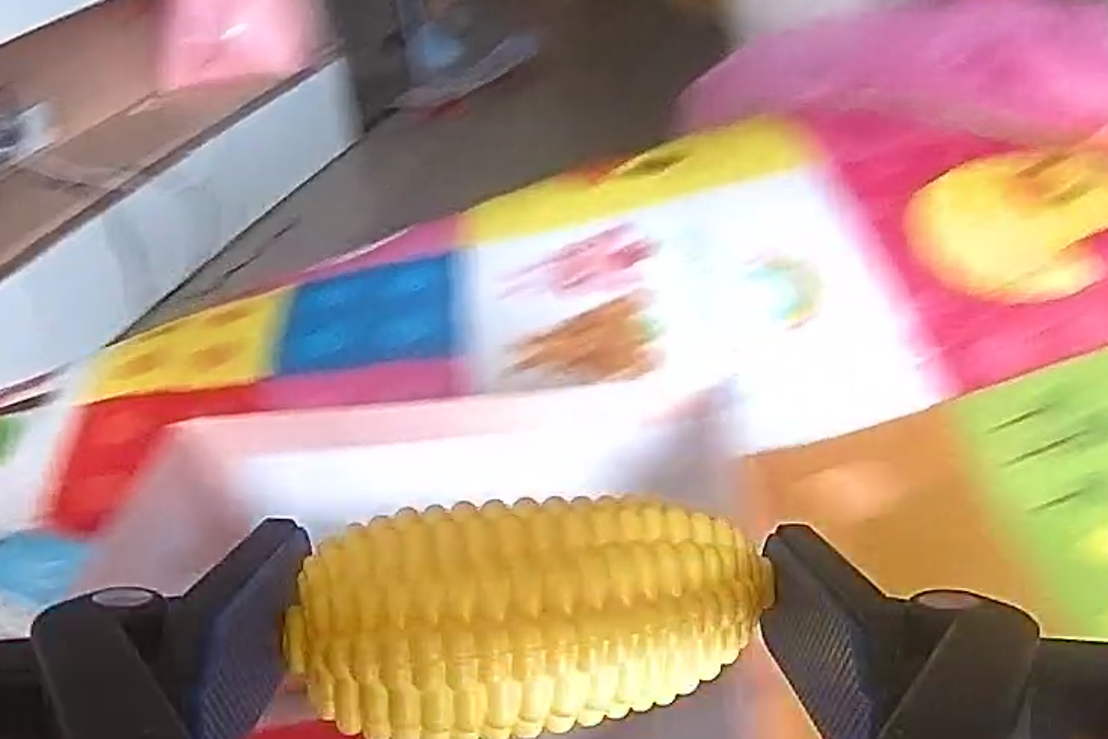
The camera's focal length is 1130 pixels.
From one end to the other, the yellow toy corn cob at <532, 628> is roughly 5.3 centimetres.
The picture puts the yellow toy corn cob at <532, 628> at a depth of 11.1 centimetres.
